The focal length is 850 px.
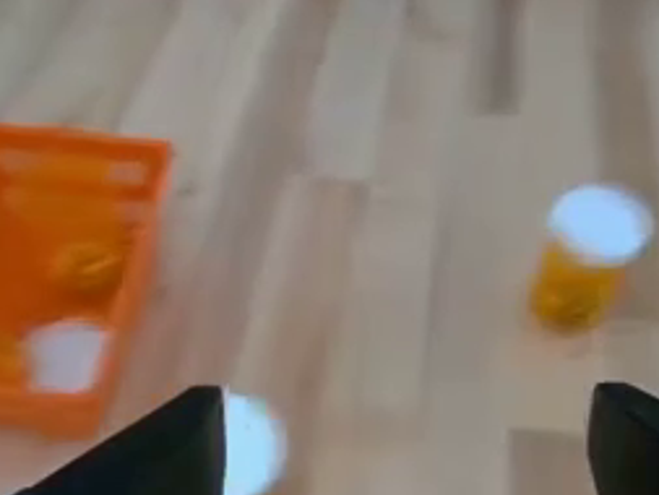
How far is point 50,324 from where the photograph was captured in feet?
1.341

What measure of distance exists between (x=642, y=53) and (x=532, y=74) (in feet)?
0.289

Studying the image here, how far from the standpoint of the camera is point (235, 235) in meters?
0.464

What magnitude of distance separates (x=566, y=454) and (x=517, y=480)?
0.028m

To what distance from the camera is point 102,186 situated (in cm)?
43.7

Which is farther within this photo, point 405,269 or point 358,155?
point 358,155

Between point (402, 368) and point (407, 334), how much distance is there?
0.021 metres

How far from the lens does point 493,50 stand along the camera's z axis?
587 millimetres

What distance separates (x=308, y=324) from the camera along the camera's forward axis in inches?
16.78

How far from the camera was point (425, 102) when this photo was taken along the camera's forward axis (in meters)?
0.545

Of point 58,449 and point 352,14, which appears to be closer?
point 58,449

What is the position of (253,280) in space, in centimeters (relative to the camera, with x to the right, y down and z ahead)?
(-4.0, 1.7, 44.4)

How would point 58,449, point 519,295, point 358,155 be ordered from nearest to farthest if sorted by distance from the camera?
point 58,449 → point 519,295 → point 358,155

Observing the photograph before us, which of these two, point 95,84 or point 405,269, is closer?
point 405,269

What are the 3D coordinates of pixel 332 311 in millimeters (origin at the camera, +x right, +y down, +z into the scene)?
(1, 33, 433)

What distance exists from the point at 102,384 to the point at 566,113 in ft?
1.145

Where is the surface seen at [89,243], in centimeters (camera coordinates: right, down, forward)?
(-12.6, -0.2, 44.7)

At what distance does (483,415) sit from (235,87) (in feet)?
0.890

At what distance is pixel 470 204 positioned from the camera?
48.8 centimetres

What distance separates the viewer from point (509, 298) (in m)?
0.444

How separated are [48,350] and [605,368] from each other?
0.272m

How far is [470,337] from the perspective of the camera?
16.78 inches

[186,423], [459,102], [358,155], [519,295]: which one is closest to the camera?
[186,423]
